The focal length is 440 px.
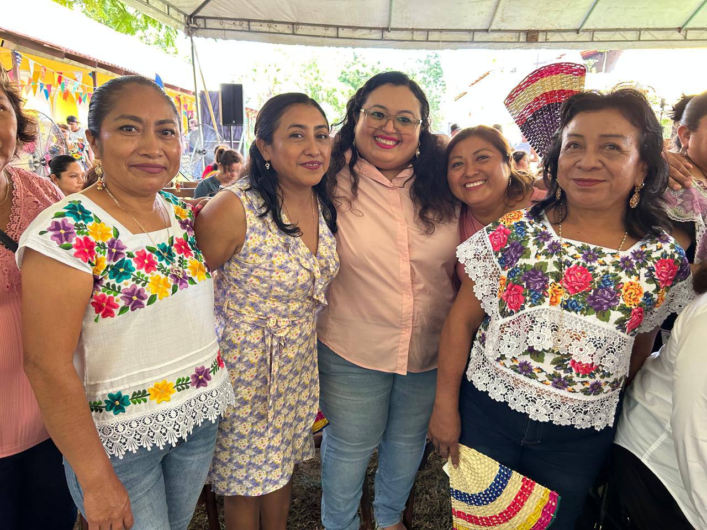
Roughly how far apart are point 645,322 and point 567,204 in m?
0.45

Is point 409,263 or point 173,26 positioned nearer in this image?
point 409,263

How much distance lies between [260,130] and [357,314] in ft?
2.64

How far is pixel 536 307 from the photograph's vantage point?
1.34 meters

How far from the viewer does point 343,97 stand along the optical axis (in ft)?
72.5

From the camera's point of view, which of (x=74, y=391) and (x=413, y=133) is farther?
(x=413, y=133)

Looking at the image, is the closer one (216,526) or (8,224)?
(8,224)

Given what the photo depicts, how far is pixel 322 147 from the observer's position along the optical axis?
1.65 meters

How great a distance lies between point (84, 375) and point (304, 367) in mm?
788

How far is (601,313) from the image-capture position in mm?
1287

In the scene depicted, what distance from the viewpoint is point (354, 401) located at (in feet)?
5.88

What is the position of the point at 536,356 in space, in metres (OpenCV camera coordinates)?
(0.56, 0.28, 1.35)

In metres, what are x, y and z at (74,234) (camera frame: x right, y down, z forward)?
(-0.66, -0.07, 1.04)

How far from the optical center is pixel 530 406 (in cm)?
135

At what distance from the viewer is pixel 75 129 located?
7090 millimetres

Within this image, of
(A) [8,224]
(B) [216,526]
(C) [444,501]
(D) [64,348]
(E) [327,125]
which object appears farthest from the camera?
(C) [444,501]

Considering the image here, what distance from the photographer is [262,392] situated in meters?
1.62

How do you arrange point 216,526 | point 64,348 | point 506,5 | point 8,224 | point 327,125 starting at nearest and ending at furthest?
point 64,348 < point 8,224 < point 327,125 < point 216,526 < point 506,5

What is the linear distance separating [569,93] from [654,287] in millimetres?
753

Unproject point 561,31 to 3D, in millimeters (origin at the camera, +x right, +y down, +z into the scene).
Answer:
(2323, -2613, 4902)

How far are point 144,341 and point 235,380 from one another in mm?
491

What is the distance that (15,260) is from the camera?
1.19 m

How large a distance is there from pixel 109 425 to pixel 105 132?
775 millimetres
